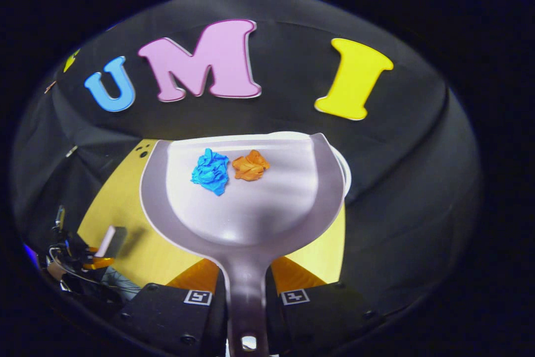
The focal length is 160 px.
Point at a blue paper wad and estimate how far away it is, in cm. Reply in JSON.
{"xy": [211, 171], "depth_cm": 17.5}
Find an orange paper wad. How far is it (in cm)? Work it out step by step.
Position in the image: (250, 165)
Edges: (233, 176), (265, 159)
Apparent span = √((265 - 233)² + (176 - 159)²) = 36 px
Actual span ≈ 4.2 cm
Distance from the camera = focal length × actual span / apparent span = 160 × 4.2 / 36 = 18.7 cm
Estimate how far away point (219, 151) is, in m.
0.195
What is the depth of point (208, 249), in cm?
12.6
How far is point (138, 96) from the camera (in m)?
0.409
